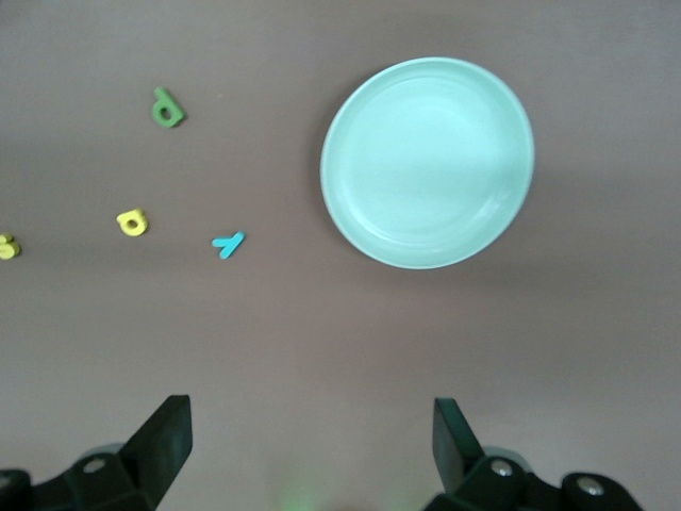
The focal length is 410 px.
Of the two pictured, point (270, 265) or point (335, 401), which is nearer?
point (270, 265)

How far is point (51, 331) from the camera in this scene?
47.7cm

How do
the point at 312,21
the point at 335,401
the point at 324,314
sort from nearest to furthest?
1. the point at 312,21
2. the point at 324,314
3. the point at 335,401

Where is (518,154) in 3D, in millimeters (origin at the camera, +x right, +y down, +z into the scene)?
(166, -97, 387)

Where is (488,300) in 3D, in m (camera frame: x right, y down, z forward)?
(0.166, 0.050, 0.469)

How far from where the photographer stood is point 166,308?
46.7cm

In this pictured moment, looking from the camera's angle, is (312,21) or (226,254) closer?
(312,21)

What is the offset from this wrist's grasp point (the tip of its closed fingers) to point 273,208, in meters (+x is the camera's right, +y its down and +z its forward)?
(-0.060, -0.110, 0.260)

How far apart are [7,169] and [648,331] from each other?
0.72 meters

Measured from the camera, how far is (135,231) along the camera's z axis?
1.395 feet

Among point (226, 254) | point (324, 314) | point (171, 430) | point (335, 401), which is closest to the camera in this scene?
point (171, 430)

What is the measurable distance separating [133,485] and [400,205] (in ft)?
1.18

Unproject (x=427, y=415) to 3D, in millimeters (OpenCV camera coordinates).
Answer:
(109, 206, 533)

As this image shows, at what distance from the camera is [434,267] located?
0.43m

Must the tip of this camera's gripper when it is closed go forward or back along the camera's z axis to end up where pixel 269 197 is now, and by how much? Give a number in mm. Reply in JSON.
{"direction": "forward", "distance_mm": 256}

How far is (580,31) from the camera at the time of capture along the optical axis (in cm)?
36.5

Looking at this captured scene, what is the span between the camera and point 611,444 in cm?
55.8

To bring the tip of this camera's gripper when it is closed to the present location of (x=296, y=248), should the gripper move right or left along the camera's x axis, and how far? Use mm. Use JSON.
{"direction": "left", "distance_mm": 39}

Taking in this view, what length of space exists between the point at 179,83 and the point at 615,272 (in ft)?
1.63

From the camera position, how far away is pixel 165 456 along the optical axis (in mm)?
125

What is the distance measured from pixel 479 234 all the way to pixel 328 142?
7.06 inches

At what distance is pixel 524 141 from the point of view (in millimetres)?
378

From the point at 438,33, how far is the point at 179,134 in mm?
258

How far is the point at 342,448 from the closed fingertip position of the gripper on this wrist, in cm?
43.8

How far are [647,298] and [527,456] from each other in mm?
264

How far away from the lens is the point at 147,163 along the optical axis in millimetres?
404

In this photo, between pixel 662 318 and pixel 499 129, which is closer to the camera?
pixel 499 129
